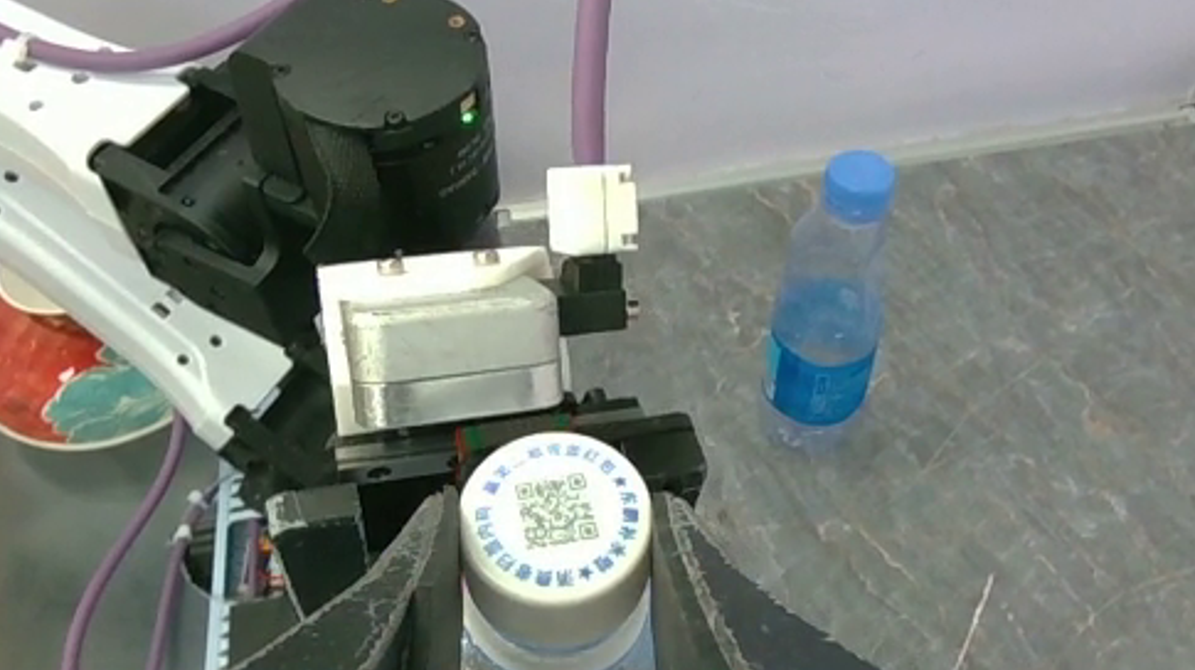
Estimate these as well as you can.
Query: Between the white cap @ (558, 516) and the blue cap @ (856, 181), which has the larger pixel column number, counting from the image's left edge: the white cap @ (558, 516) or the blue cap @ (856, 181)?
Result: the blue cap
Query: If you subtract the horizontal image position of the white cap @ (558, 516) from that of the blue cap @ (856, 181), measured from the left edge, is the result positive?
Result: yes
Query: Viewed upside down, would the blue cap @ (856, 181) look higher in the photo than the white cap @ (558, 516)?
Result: no
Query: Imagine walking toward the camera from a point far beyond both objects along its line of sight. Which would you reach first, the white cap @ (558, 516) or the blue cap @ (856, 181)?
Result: the blue cap
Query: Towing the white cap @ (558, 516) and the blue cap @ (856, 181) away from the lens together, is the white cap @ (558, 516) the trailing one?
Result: yes
